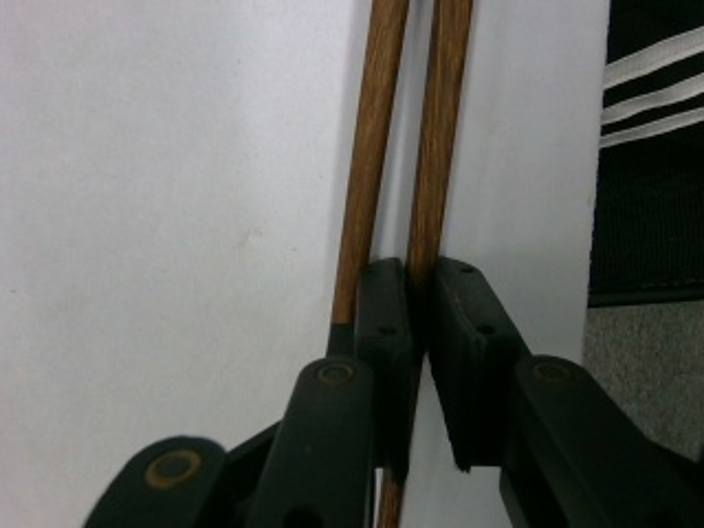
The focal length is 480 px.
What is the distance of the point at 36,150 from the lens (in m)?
0.10

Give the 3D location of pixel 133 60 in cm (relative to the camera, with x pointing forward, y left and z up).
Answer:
(9.7, 4.4, 4.1)

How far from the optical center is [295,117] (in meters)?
0.10

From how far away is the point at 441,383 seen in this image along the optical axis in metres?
0.09

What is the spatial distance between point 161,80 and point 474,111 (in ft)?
0.21

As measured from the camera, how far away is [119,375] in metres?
0.12

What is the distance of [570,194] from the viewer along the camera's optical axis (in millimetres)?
101

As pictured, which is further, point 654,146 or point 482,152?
point 654,146

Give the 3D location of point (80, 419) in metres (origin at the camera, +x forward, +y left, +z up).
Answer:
(0.120, 0.067, -0.038)

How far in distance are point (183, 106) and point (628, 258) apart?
0.21 m

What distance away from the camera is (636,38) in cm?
14.7

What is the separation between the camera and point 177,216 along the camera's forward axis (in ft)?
0.35

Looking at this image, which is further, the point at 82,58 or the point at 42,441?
the point at 42,441

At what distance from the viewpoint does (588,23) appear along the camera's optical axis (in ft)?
0.30

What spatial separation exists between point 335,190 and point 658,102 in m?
0.14

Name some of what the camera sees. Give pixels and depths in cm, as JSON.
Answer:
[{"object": "brown chopsticks", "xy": [427, 144], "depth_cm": 9.8}]

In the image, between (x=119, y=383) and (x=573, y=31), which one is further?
(x=119, y=383)

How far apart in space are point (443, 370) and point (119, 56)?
88mm
